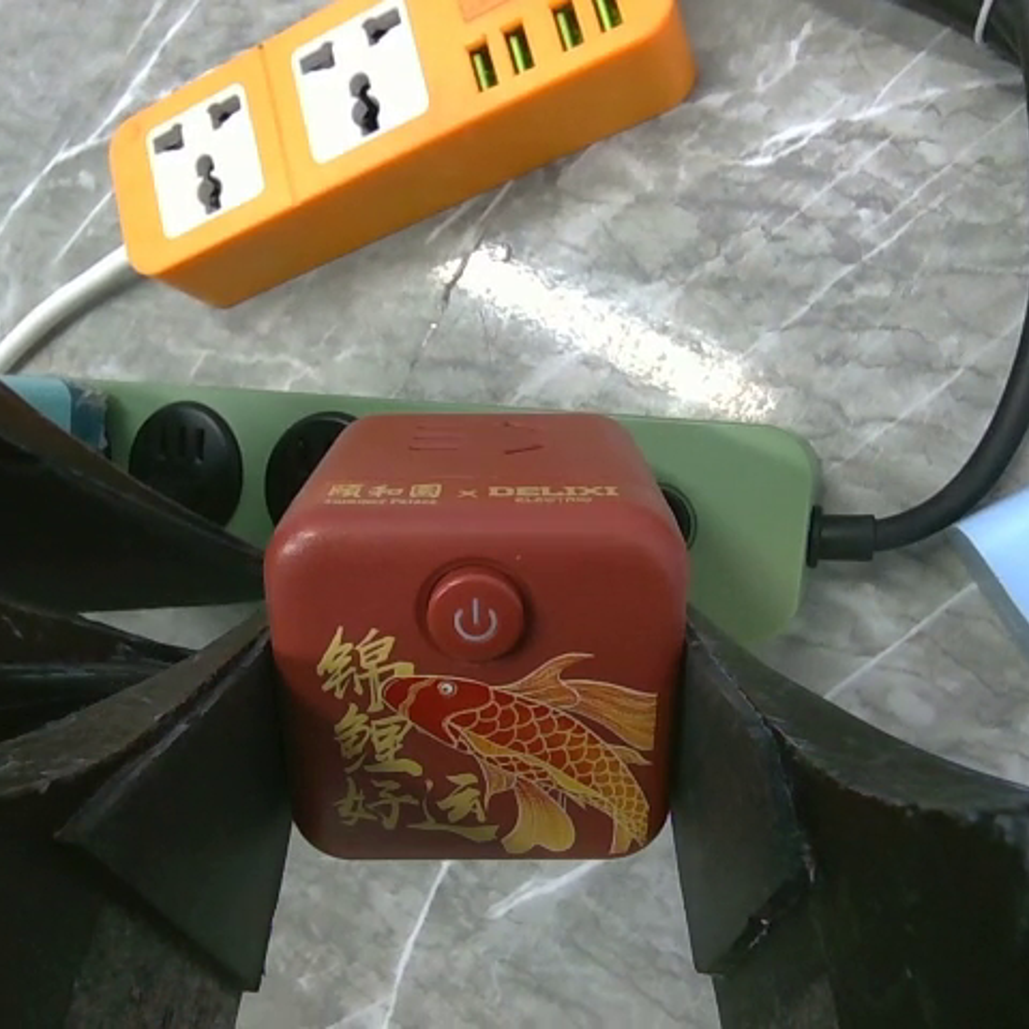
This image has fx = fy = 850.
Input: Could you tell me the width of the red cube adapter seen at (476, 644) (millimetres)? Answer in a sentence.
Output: The real width of the red cube adapter seen at (476, 644) is roughly 55 mm.
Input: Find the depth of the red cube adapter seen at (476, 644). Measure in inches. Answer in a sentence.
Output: In this image, the depth of the red cube adapter seen at (476, 644) is roughly 4.3 in.
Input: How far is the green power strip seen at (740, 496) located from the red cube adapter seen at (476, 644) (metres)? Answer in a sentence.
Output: The estimated distance from the red cube adapter seen at (476, 644) to the green power strip seen at (740, 496) is 0.094 m.
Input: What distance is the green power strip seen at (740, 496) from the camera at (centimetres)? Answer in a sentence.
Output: From the lens, the green power strip seen at (740, 496) is about 18.4 cm away.
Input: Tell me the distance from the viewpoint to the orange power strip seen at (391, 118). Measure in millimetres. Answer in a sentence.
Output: The range from the camera to the orange power strip seen at (391, 118) is 211 mm.
